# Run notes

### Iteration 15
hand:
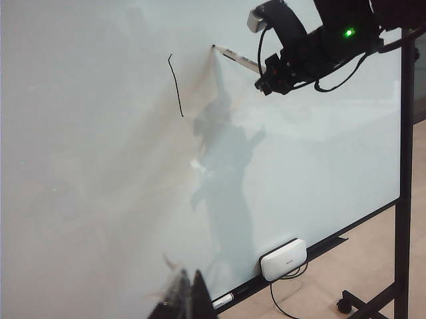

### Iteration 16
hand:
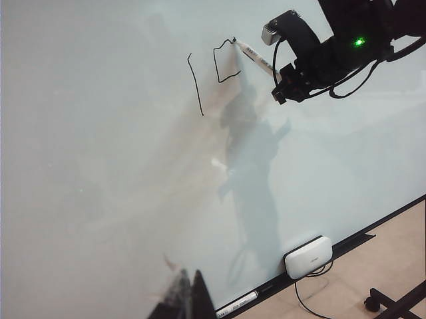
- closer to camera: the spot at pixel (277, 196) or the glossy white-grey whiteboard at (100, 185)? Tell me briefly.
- Closer: the glossy white-grey whiteboard at (100, 185)
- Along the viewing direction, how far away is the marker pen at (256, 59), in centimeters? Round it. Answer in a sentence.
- The camera is 56cm from the marker pen at (256, 59).
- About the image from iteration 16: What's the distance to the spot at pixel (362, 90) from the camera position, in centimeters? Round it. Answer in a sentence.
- That's 71cm.
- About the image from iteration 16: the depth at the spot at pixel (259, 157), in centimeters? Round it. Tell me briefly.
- Roughly 63cm.
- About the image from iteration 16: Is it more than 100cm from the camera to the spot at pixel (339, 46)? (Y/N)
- N
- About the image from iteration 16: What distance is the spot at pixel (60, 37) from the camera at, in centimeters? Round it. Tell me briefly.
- 44cm.
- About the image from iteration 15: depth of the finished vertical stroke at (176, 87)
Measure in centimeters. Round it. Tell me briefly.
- 54cm, roughly.
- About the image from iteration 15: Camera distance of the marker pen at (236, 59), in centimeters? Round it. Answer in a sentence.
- That's 54cm.
